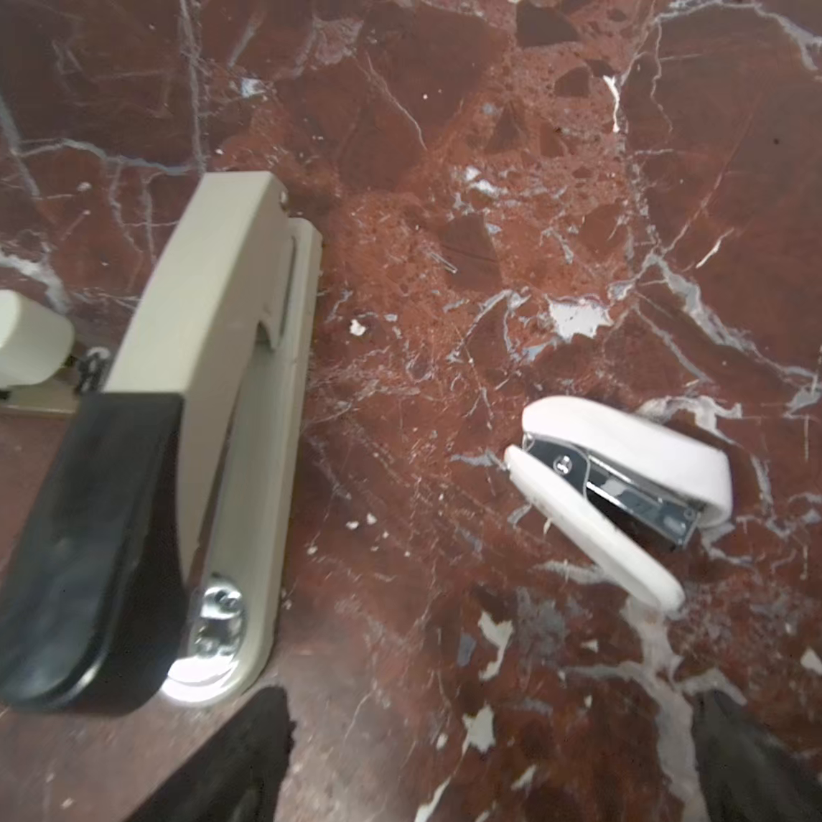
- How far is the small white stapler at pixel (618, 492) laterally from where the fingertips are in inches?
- 1.5 inches to the right
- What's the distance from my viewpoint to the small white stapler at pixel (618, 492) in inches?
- 5.2 inches
